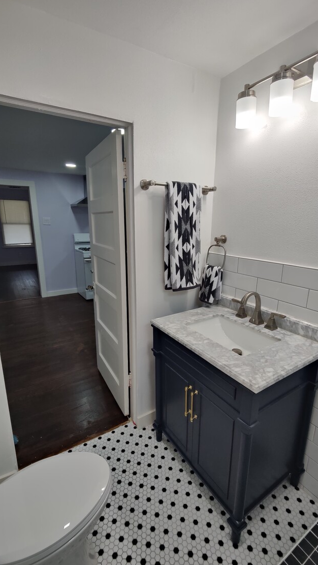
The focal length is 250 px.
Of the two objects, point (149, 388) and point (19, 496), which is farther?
point (149, 388)

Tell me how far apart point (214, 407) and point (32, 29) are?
5.88 ft

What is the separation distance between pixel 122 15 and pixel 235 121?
0.75m

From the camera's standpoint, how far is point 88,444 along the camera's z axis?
164 cm

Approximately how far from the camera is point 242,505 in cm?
106

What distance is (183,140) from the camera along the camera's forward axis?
1.52 metres

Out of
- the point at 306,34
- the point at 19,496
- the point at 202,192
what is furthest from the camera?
the point at 202,192

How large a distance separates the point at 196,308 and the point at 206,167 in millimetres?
947

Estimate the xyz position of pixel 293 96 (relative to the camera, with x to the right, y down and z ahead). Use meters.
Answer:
(0.64, -0.88, 1.20)

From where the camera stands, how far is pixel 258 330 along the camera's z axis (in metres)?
1.32

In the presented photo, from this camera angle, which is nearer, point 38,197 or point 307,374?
point 307,374

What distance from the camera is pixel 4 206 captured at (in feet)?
25.0

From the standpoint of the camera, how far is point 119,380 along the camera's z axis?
1.85 meters

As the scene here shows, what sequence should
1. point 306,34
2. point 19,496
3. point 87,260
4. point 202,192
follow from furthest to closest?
point 87,260 → point 202,192 → point 306,34 → point 19,496

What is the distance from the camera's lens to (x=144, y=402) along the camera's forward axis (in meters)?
1.75

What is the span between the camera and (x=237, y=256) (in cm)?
159

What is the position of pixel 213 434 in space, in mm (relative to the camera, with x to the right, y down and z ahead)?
(251, 700, 1157)

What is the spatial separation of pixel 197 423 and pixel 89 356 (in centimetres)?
170

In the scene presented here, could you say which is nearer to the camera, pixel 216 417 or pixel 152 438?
pixel 216 417

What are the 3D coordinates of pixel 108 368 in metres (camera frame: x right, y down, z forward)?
(-0.41, 0.71, 2.07)

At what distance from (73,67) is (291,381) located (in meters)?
1.72

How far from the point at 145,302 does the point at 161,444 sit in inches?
37.3

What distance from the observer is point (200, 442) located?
127cm
